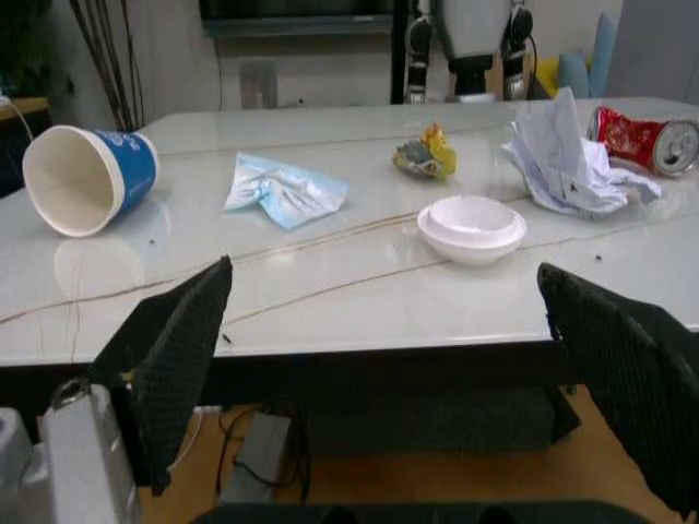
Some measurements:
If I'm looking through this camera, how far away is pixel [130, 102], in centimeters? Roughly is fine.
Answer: I'd say 233 centimeters.
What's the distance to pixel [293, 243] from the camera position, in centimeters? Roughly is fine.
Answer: Approximately 34 centimeters.
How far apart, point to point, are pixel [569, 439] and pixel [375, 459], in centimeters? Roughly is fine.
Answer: That's roughly 64 centimeters.
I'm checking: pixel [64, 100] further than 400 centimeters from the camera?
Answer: no
